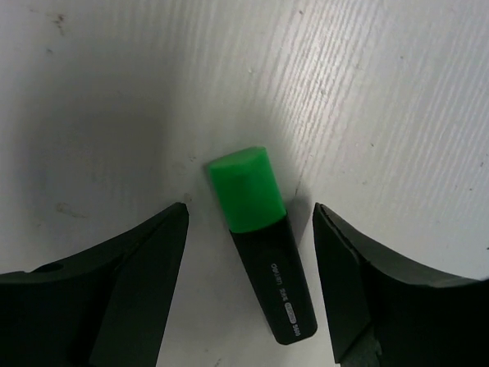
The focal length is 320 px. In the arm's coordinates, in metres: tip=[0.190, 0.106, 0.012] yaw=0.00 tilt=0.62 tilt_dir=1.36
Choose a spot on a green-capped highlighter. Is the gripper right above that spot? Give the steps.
Green-capped highlighter: pixel (243, 178)
Where the gripper would land: (249, 210)
Gap right in the picture ≈ -0.004 m
Gap up in the picture ≈ 0.019 m
Picture right, in the arm's axes = (cos(yaw), sin(yaw)) = (cos(0.00), sin(0.00)) = (1.000, 0.000)
Picture up, in the arm's axes = (-sin(yaw), cos(yaw)) = (0.000, 1.000)
Move = gap right · picture right + gap up · picture up = -0.004 · (1.000, 0.000) + 0.019 · (0.000, 1.000) = (-0.004, 0.019) m
Goal = tip + move = (0.190, 0.106) + (-0.004, 0.019) = (0.186, 0.125) m
Length of the move = √((-0.004)² + 0.019²) = 0.019 m
Lined up (within 0.02 m)? 0.019 < 0.02, so yes
